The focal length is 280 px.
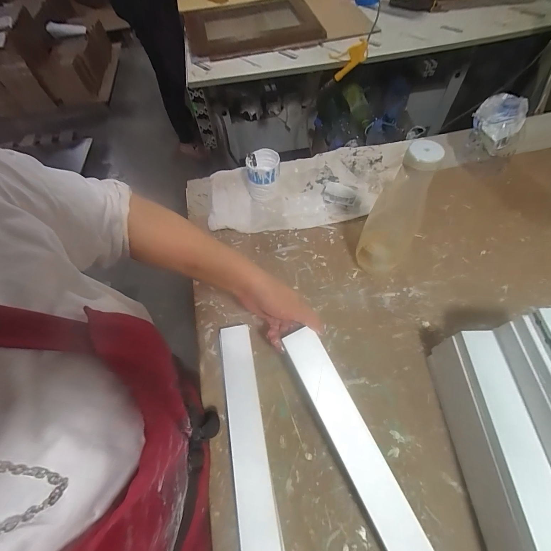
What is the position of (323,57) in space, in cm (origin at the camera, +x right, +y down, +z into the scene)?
(18.0, -81.4, 106.0)

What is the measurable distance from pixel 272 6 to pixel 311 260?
4.724 ft

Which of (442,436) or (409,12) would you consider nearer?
(442,436)

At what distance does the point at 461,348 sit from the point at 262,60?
117.9 cm

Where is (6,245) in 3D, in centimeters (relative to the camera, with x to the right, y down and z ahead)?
(-16.9, -1.9, 17.9)

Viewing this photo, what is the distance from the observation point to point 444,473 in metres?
0.350

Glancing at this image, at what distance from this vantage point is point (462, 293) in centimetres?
47.4

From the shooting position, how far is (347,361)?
1.412 feet

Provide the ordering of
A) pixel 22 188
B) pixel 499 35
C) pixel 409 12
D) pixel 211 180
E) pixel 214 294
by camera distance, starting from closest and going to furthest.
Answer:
pixel 22 188 → pixel 214 294 → pixel 211 180 → pixel 499 35 → pixel 409 12

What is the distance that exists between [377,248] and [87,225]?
0.388 meters

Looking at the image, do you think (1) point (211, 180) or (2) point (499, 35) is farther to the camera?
(2) point (499, 35)

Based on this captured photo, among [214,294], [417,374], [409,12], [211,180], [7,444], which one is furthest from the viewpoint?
[409,12]

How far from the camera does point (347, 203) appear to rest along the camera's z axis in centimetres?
58.6

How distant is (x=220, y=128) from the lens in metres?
1.384

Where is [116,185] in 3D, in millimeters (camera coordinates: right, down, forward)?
(-191, -108, 340)

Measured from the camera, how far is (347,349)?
0.440 metres

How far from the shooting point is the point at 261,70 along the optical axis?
3.417 ft

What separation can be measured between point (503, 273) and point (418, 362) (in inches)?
9.10

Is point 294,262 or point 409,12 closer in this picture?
point 294,262

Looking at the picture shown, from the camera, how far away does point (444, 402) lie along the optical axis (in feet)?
1.256

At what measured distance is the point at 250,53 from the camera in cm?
108.9

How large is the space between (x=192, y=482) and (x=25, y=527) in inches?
6.93

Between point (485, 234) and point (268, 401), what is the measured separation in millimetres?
498
